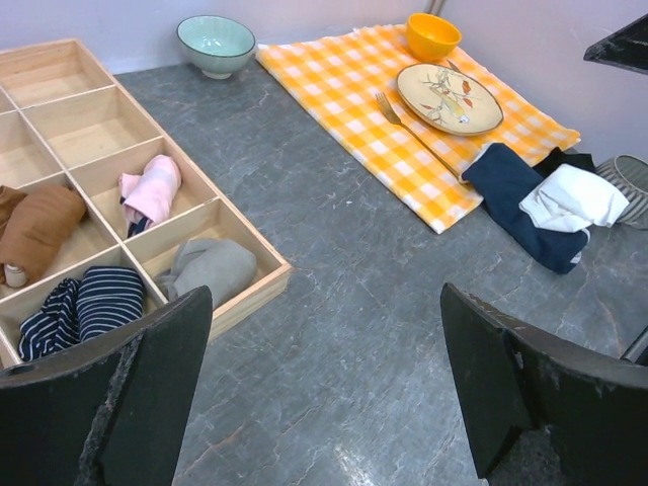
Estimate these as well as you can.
Based on the photo, which is farther from the gripper's fingertips: the pink cloth located at x=147, y=192 or the navy cloth located at x=86, y=308? -> The pink cloth
Seen from the wrist camera, is moving the grey bundled cloth located at x=221, y=265 toward the navy cloth located at x=86, y=308 a move to the right or to the left? -> Left
Looking at this image, if the gripper moves 69 mm forward, will the fingertips travel beyond the grey bundled cloth located at x=221, y=265? -> No
